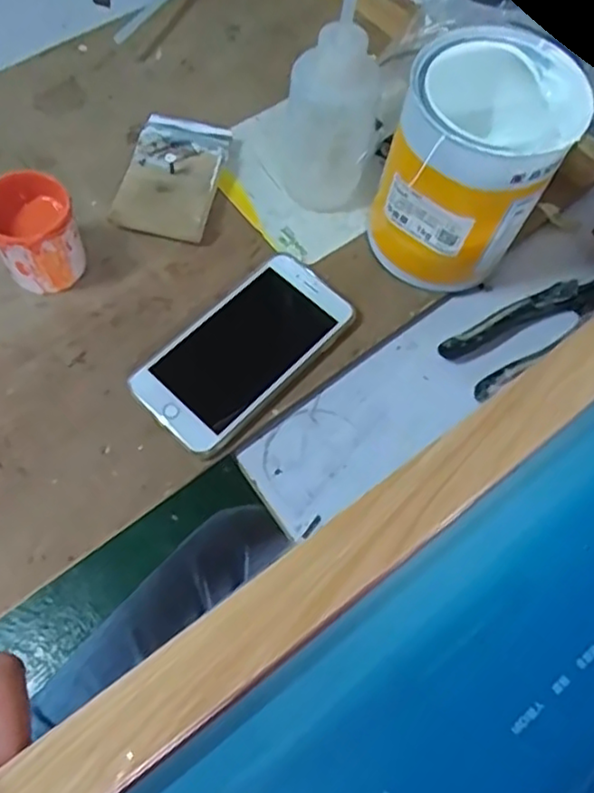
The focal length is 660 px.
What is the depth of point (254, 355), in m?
0.459
